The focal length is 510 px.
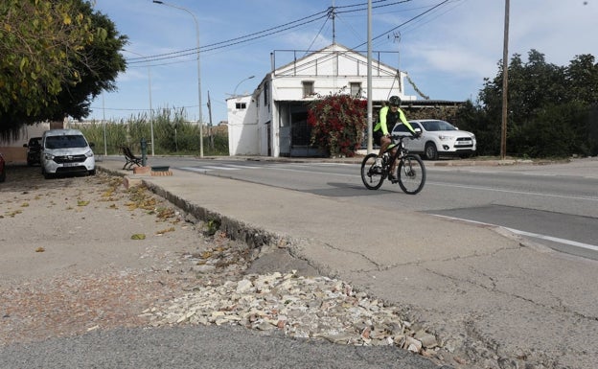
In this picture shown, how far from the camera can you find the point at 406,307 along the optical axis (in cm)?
335

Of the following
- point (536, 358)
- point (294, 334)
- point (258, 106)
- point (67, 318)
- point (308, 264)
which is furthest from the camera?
point (258, 106)

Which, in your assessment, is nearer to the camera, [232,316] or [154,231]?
[232,316]

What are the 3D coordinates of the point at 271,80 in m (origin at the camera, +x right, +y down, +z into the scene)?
(-1.87, -7.17, 35.16)

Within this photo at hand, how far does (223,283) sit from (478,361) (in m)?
2.35

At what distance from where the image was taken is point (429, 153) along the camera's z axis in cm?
2186

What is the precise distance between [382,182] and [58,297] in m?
7.90

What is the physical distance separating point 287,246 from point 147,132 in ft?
183

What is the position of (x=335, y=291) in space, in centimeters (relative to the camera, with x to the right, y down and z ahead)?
(27, 78, 373)

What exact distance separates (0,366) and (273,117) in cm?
3266

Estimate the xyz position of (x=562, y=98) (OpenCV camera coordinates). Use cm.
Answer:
(1274, -418, 2480)

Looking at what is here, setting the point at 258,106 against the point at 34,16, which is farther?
the point at 258,106

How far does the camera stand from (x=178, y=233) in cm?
702

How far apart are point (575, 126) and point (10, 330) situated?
22.8 m

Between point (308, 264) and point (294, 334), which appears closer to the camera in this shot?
point (294, 334)

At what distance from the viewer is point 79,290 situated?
441 cm

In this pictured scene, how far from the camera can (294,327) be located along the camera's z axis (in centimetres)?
322

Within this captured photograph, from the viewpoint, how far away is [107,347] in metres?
3.08

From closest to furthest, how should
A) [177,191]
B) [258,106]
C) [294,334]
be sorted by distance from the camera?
[294,334]
[177,191]
[258,106]

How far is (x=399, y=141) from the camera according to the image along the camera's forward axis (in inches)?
396

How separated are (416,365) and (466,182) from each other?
9.90 m

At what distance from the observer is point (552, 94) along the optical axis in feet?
80.9

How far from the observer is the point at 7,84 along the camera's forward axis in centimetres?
916
